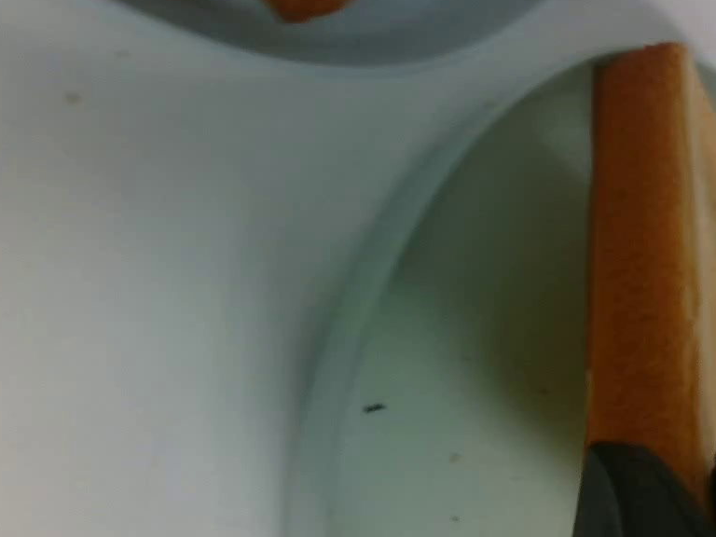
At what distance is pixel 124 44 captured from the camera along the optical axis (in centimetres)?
13.1

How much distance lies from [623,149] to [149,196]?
0.093 meters

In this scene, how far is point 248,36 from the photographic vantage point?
13.7cm

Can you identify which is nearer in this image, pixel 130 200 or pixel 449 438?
pixel 130 200

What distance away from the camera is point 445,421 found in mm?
173

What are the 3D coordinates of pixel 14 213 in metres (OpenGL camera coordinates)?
(-0.049, 0.008, -0.121)

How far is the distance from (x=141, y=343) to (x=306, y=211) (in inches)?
1.53

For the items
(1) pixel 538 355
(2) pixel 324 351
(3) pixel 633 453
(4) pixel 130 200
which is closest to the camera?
(3) pixel 633 453

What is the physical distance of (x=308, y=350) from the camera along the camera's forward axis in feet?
0.503

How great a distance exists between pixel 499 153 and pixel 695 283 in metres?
0.051

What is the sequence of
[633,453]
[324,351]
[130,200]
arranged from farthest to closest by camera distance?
1. [324,351]
2. [130,200]
3. [633,453]

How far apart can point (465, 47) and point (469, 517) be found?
0.097m

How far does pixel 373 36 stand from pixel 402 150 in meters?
0.023

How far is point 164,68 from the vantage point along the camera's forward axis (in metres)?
0.135

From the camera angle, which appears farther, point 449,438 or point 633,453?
point 449,438

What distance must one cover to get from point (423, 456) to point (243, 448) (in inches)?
1.64

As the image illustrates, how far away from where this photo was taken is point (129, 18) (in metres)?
0.131

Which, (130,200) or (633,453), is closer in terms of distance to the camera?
(633,453)

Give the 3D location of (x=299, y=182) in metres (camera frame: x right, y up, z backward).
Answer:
(-0.010, 0.016, -0.152)

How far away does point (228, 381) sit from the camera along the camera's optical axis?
0.143 m

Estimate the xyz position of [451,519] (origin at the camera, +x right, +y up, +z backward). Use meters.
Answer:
(0.020, -0.053, -0.175)

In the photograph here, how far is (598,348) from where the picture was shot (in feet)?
0.458

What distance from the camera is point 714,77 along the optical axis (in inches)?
8.94
